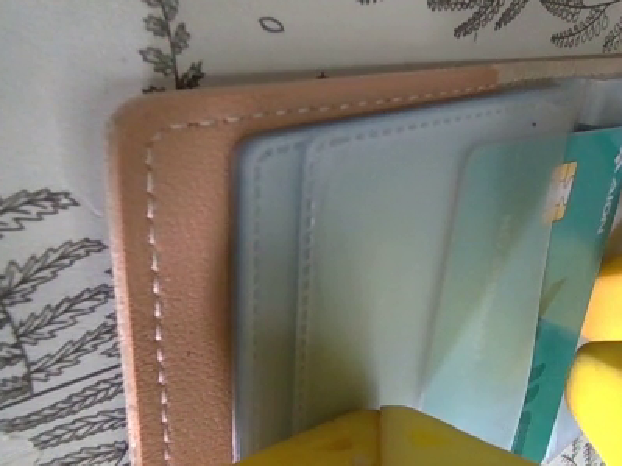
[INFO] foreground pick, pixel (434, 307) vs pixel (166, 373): pixel (166, 373)
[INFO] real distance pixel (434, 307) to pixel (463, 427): 3 cm
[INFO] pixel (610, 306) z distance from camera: 13 cm
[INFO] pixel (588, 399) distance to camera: 11 cm
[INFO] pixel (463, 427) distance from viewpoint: 11 cm
